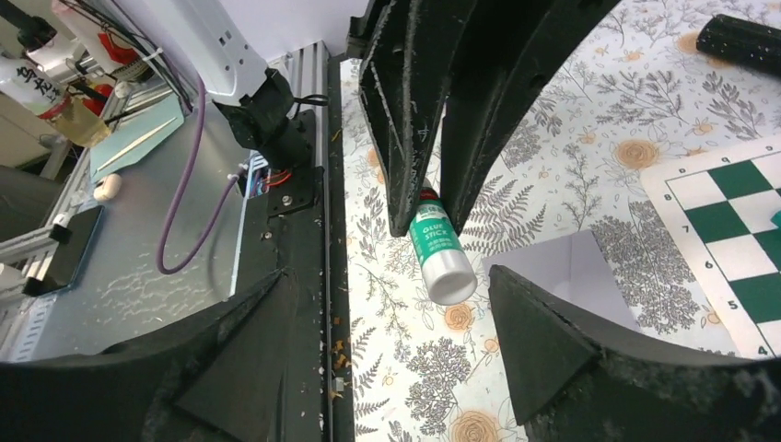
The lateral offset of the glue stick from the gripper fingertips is 2.0cm right.
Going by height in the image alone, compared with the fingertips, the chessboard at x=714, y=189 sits higher.
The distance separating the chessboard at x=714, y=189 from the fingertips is 37.7cm.
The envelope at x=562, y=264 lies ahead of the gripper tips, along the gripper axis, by 13.4cm.
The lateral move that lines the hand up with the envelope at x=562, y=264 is 16.1cm right.
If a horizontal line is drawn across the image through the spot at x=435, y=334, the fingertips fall above it.
